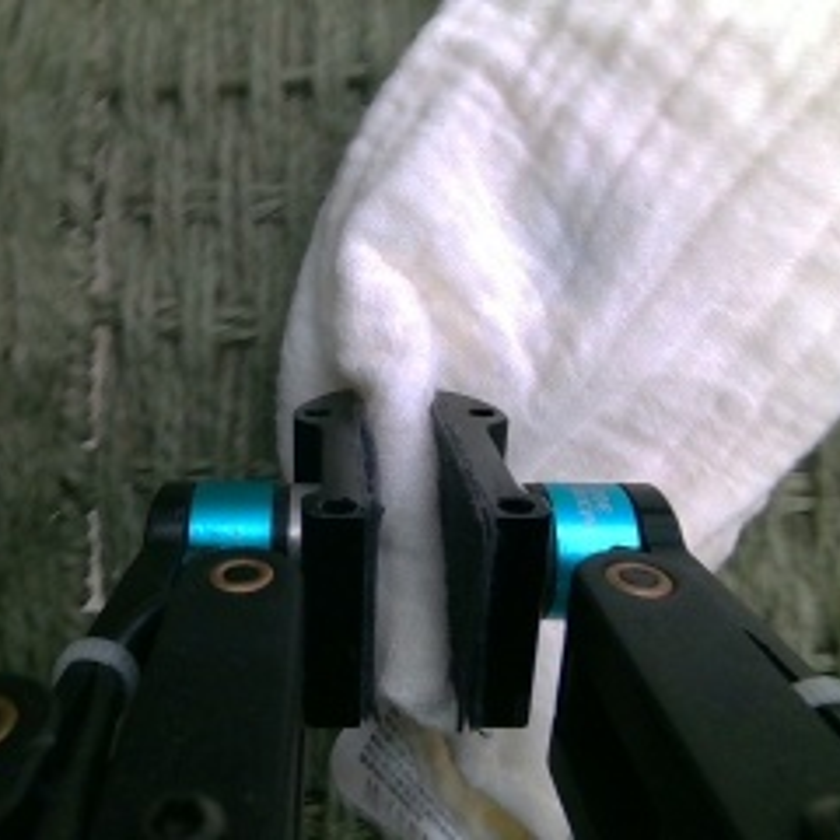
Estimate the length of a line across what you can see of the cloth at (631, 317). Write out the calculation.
True span ≈ 7.5 cm
Opposite edges: (365, 121), (807, 448)
Span in pixels = √((807 − 365)² + (448 − 121)²) = 550 px
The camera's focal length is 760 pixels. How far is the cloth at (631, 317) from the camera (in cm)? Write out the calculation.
Distance = focal length × true span ÷ span in pixels = 760 × 7.5 ÷ 550 = 10.4 cm
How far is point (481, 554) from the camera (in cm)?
7.7
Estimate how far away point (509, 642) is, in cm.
7.8
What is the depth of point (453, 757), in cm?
9.6
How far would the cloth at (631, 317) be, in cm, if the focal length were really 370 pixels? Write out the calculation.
Distance = focal length × true span ÷ span in pixels = 370 × 7.5 ÷ 550 = 5.0 cm
